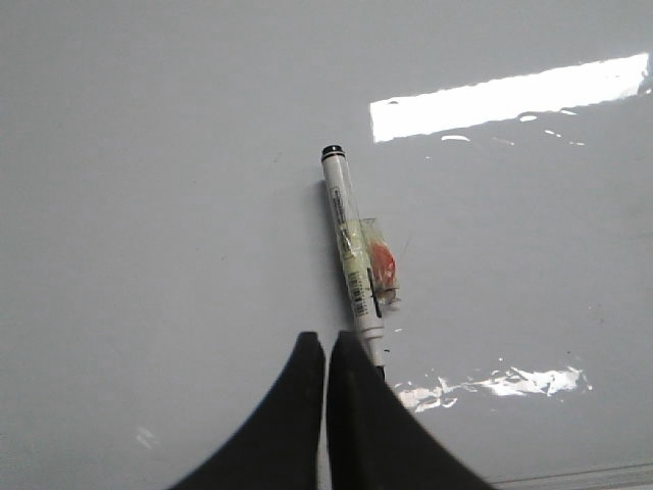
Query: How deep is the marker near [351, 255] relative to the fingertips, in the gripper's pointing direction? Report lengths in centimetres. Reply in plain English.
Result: Ignoring sideways offset, the marker near [351, 255] is ahead of the fingertips along the approach axis by 16 centimetres.
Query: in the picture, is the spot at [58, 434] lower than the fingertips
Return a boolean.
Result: True.
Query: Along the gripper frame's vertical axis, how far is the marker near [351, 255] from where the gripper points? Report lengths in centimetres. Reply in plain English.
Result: The gripper's vertical error to the marker near [351, 255], expressed in its own frame, is 4 centimetres down.
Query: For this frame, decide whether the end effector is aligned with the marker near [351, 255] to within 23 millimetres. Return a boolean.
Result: False
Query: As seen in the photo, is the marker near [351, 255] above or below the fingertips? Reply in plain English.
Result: The marker near [351, 255] appears above the fingertips in the photo.
